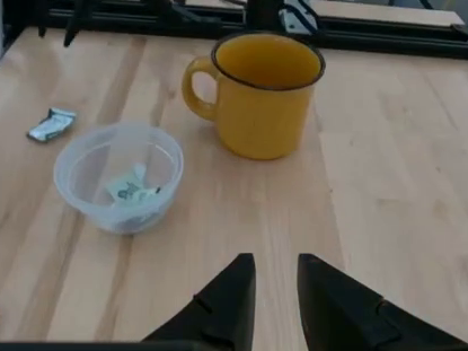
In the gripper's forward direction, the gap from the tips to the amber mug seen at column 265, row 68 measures 0.334 m.
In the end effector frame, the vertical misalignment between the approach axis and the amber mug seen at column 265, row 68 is 0.057 m up.
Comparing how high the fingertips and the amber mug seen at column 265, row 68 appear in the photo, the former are lower.
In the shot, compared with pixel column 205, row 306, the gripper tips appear higher.
